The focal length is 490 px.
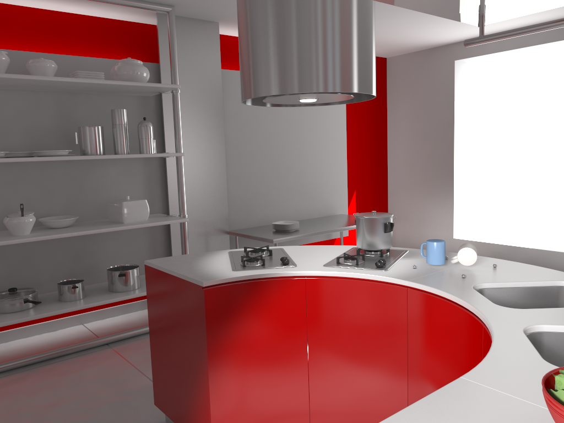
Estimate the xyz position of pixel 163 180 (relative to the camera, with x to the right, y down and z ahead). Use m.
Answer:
(-1.04, -0.27, 4.27)

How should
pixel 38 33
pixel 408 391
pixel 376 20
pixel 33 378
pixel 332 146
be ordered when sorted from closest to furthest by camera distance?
pixel 408 391 < pixel 33 378 < pixel 38 33 < pixel 376 20 < pixel 332 146

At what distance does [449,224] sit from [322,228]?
213 centimetres

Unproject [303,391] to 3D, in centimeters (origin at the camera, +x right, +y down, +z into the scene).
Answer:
(10, 83, 224)

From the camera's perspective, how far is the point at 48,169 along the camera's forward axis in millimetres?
3689

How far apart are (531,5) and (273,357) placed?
179 cm

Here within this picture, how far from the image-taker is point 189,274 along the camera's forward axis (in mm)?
2193

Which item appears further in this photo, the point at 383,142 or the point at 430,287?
the point at 383,142

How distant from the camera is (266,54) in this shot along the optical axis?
2076 mm

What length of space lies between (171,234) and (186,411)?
218cm

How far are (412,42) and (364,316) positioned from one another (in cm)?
433

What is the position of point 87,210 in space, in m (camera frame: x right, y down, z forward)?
(-1.55, -0.01, 3.89)

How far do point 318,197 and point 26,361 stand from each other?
323 centimetres

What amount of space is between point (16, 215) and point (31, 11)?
1.70m

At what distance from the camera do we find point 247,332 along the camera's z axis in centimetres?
217

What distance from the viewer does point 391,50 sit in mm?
6000

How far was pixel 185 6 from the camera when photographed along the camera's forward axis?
154 inches

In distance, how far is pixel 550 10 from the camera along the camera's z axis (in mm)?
4435

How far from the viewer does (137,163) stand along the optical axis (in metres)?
4.12

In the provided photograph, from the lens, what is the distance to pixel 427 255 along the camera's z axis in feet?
7.01

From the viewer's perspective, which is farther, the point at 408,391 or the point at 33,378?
the point at 33,378

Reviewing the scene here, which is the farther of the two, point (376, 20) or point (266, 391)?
point (376, 20)

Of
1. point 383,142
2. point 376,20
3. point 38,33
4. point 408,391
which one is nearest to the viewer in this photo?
point 408,391
